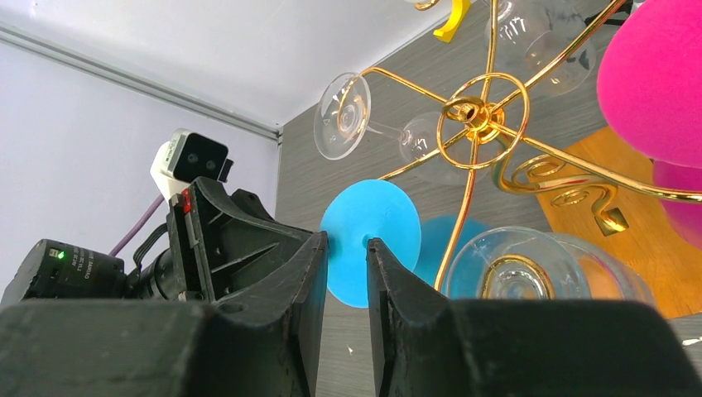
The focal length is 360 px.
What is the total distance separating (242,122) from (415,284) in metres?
1.060

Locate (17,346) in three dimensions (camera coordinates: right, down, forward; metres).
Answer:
(-0.030, 0.013, 0.031)

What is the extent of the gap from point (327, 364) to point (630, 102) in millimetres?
715

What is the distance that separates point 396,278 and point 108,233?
89.5 cm

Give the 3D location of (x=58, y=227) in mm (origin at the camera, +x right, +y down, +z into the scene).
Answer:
(-612, 59, 735)

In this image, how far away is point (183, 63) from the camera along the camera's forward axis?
83.3cm

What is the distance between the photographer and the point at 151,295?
267mm

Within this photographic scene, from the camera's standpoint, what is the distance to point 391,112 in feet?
2.407

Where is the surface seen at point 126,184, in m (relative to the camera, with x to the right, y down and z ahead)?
(-0.534, -0.036, 0.836)

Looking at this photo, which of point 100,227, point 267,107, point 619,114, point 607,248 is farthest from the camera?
point 267,107

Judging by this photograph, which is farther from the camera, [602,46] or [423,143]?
[602,46]

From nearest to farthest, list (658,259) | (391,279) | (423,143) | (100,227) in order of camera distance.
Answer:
(391,279), (423,143), (658,259), (100,227)

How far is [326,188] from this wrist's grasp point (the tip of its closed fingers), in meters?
0.698

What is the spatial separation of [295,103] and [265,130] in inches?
6.72

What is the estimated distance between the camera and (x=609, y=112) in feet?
0.407

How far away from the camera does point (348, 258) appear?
21.9cm

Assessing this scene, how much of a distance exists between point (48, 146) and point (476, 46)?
87.9cm

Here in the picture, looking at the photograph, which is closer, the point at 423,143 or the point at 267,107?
the point at 423,143

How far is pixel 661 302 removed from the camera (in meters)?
0.349

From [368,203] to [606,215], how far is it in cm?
32.9

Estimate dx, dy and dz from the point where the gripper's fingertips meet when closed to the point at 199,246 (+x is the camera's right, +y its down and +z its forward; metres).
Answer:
(-0.102, 0.015, 0.093)

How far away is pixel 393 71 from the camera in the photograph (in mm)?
754

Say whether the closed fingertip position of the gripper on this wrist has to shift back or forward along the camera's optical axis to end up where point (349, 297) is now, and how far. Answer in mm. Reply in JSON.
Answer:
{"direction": "forward", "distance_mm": 58}

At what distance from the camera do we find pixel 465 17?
63.8 cm

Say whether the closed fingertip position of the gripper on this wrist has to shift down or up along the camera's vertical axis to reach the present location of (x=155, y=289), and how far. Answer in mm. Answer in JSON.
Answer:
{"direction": "down", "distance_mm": 50}

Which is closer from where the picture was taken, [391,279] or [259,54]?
[391,279]

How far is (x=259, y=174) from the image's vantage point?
109.4 centimetres
